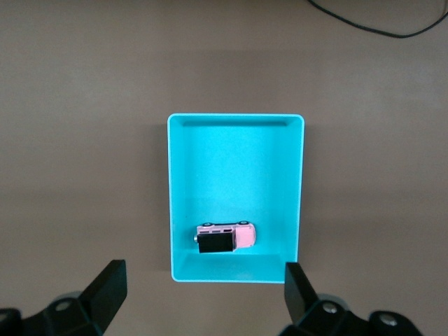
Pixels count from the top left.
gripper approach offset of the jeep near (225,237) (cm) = 38.7
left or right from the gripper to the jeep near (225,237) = right
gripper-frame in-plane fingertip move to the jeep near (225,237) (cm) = 1.5 right and 12.8 down
